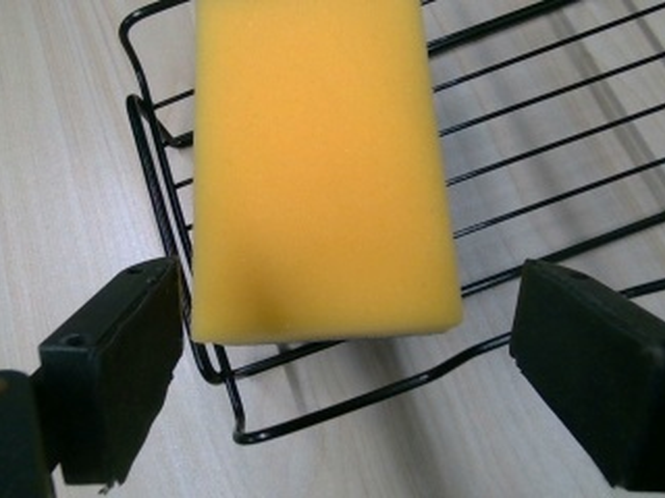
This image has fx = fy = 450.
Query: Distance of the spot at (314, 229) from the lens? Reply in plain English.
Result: 11.6 centimeters.
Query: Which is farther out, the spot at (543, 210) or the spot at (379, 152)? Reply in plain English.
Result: That would be the spot at (543, 210).
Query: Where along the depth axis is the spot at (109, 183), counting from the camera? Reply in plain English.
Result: Maybe 19.9 centimeters.
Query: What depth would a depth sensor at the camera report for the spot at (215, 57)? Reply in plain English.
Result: Estimated at 12.9 centimeters.
